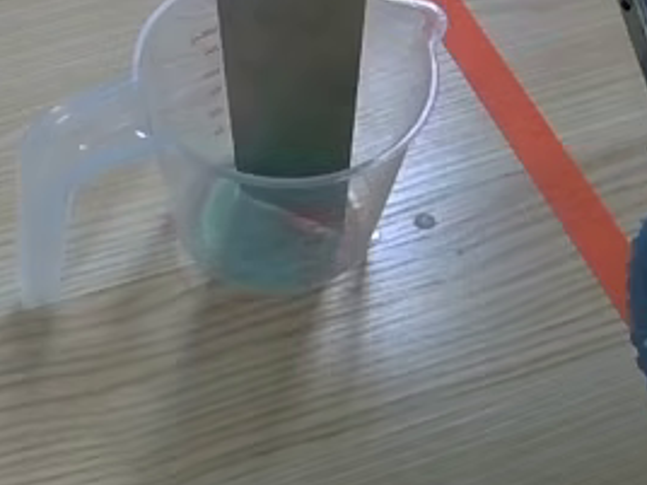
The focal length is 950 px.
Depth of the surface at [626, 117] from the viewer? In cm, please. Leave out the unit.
40.8
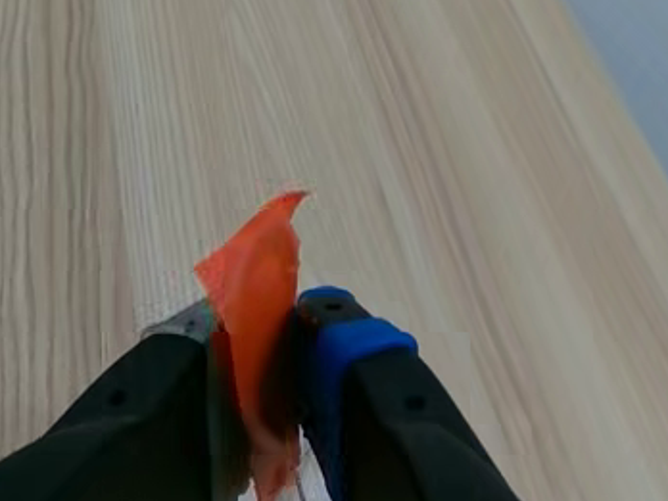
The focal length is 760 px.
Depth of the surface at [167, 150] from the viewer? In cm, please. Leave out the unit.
36.2
